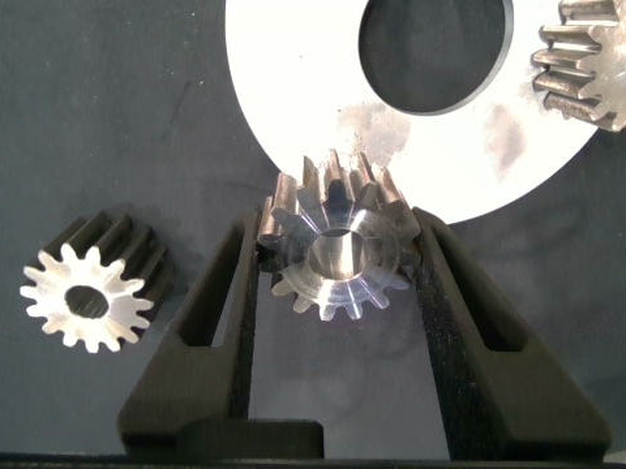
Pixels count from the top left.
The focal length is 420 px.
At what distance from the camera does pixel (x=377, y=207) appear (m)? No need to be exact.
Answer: About 0.11 metres from the camera.
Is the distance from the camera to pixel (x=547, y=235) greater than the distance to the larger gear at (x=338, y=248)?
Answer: Yes.
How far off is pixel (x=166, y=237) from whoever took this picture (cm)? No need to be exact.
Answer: 18 centimetres from the camera.
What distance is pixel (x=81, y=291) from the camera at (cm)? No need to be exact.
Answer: I'd estimate 16 centimetres.
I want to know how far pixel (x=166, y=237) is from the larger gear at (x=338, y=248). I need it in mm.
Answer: approx 98 millimetres
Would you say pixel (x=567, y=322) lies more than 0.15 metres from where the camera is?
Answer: Yes.
